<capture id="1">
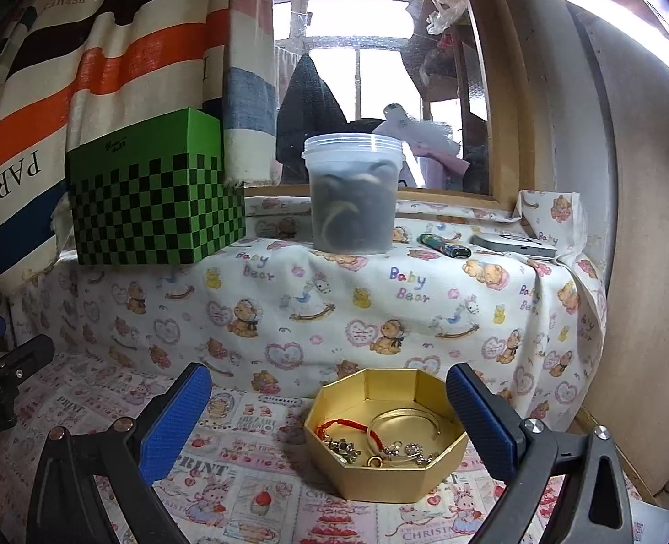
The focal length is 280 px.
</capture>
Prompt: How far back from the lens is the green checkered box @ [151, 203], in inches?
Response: 7.9 inches.

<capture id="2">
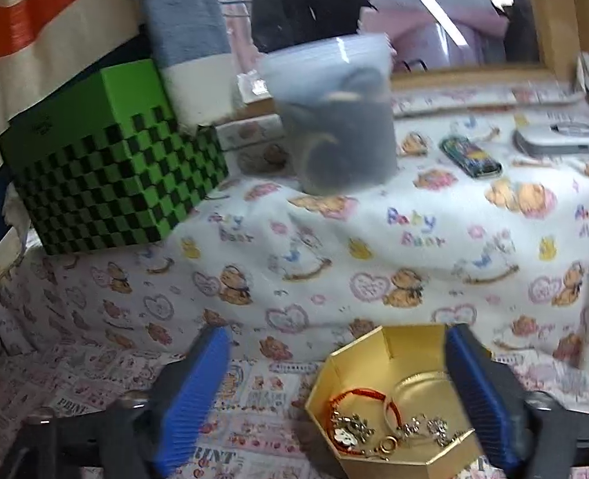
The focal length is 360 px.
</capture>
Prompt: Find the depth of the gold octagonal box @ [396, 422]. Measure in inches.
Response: 8.6 inches.

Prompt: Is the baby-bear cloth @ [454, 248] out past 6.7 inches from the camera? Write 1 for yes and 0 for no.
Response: 1

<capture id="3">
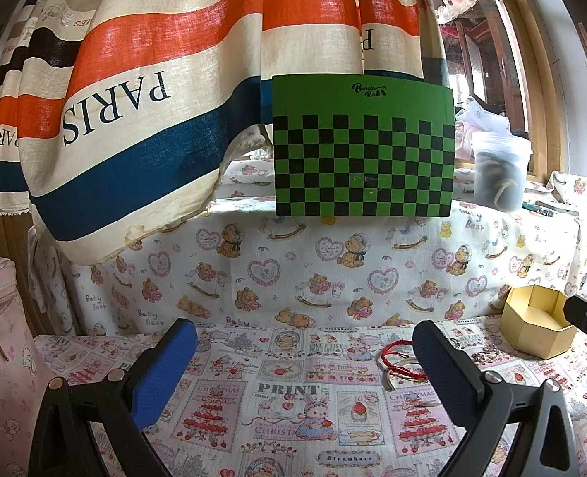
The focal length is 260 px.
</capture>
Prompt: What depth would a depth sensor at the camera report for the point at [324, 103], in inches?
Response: 7.8 inches.

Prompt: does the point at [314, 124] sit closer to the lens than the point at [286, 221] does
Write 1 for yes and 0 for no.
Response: 1

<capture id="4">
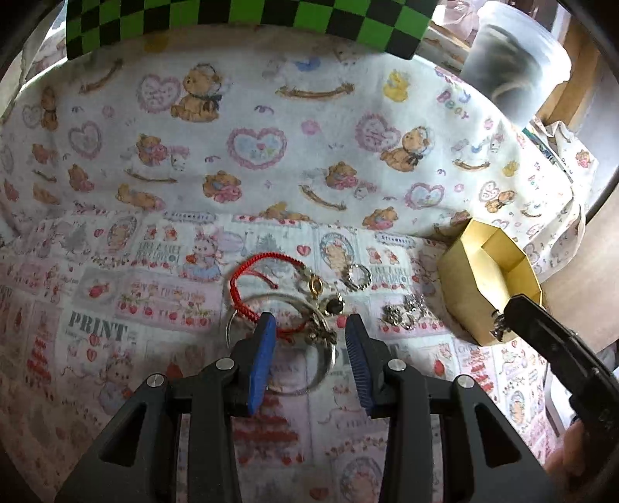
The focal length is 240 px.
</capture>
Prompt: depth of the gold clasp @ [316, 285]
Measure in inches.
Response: 6.4 inches.

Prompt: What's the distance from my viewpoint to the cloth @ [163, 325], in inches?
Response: 4.7 inches.

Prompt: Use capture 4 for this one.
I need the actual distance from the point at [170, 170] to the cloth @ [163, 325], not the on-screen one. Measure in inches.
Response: 4.1 inches.

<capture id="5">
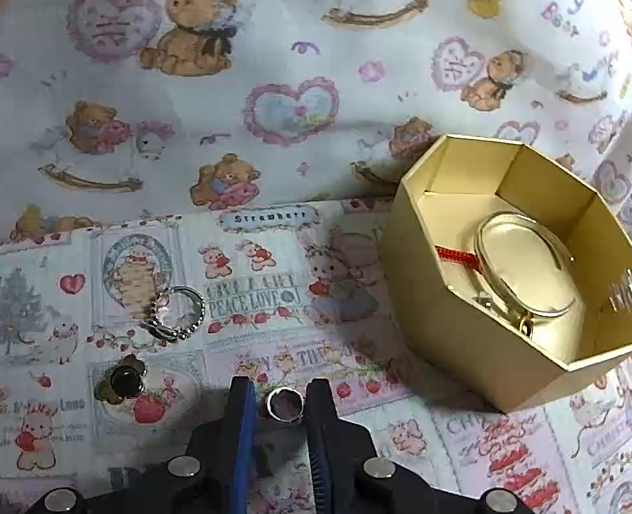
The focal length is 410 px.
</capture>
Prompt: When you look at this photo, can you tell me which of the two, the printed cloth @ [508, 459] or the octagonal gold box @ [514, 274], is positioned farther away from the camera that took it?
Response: The octagonal gold box.

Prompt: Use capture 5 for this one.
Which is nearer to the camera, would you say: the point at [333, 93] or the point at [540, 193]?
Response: The point at [333, 93].

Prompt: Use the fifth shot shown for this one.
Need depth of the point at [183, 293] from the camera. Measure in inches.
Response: 5.7 inches.

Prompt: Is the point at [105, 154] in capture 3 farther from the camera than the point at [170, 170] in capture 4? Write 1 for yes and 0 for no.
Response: 1

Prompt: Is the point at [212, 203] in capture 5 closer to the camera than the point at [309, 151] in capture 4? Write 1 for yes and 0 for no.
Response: 0

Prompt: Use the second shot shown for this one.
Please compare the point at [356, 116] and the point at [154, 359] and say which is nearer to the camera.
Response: The point at [356, 116].

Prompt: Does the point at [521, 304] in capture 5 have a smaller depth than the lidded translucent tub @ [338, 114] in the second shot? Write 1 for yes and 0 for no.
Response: 1

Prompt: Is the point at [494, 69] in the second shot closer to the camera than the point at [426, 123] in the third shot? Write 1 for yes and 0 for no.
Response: 0

